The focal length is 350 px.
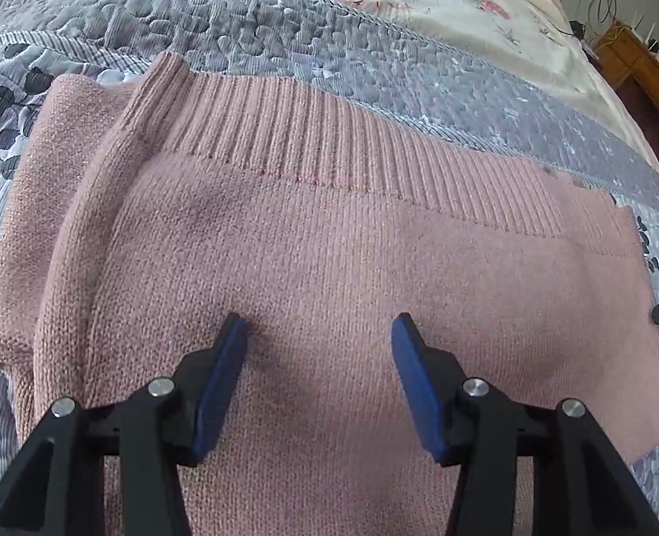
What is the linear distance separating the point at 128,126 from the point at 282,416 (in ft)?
0.457

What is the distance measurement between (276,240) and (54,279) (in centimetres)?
9.2

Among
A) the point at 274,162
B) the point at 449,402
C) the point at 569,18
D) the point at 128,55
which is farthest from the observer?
the point at 569,18

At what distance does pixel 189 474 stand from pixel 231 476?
15 millimetres

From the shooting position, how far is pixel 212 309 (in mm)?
123

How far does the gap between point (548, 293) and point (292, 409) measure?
0.166 meters

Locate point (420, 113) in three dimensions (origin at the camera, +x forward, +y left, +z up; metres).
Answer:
(0.279, -0.082, 0.135)

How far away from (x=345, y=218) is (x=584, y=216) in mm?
233

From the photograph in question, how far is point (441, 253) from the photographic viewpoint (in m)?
0.169

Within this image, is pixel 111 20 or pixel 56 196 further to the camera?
pixel 111 20

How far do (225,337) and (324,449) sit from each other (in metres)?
0.057

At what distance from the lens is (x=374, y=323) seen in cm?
14.3

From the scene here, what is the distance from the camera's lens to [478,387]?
0.080 metres

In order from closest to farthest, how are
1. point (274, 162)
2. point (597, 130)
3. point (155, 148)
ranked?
point (155, 148)
point (274, 162)
point (597, 130)

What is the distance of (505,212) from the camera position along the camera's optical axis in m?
0.202

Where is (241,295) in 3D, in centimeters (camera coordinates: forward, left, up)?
(12.9, 3.3, -1.1)

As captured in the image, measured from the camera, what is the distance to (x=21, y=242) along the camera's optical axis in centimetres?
10.0

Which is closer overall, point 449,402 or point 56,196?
point 449,402

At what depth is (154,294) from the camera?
0.377 feet

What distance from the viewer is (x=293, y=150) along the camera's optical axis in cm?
16.5

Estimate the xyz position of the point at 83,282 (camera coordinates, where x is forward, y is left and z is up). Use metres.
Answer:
(0.099, 0.086, -0.007)

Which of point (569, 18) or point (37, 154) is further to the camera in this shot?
point (569, 18)

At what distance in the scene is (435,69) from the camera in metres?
0.326
